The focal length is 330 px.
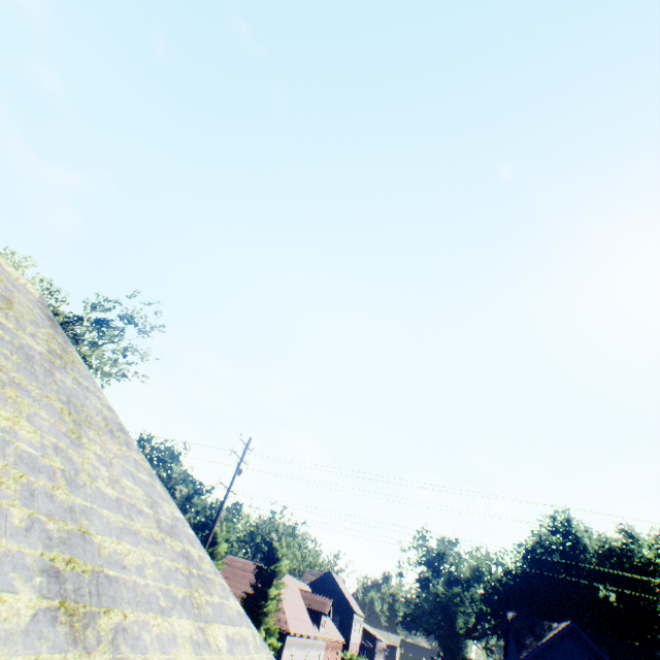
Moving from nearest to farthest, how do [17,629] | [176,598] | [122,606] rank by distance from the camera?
[17,629] < [122,606] < [176,598]

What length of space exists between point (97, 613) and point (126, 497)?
5.42 ft

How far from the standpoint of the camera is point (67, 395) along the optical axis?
4.45 meters

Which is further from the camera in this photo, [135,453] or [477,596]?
[477,596]

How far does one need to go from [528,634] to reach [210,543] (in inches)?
1479

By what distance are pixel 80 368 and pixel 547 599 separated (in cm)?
6805

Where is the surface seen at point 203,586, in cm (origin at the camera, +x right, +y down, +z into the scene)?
(-174, 353, 455)

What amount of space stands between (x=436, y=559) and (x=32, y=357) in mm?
95378

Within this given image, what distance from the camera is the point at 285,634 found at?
92.1ft

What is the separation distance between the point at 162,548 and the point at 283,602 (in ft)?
116

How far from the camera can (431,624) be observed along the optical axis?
3118 inches

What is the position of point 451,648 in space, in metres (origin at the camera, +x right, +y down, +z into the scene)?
(25.63, 67.30, 69.81)

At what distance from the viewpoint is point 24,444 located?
10.3ft

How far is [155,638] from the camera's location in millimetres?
3088

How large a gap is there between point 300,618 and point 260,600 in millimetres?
9432

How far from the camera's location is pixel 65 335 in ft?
18.6

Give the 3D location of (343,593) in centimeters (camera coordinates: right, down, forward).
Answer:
(226, 4272, 5350)

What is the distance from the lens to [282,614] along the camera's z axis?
29.7 m

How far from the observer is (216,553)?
101ft

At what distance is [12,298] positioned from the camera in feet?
15.6

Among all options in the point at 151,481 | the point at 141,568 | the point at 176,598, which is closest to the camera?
the point at 141,568

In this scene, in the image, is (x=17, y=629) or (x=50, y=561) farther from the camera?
(x=50, y=561)
